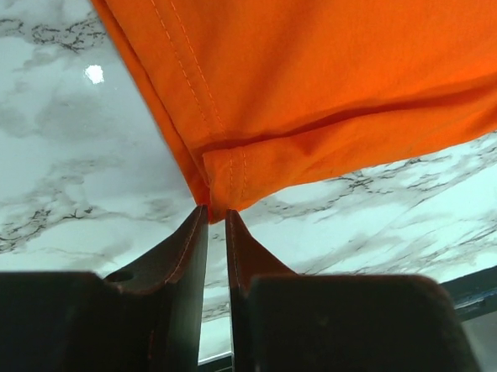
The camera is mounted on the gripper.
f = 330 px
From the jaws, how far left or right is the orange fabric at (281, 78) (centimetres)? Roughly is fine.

right 3 cm

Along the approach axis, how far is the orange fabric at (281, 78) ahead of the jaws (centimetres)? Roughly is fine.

4 cm

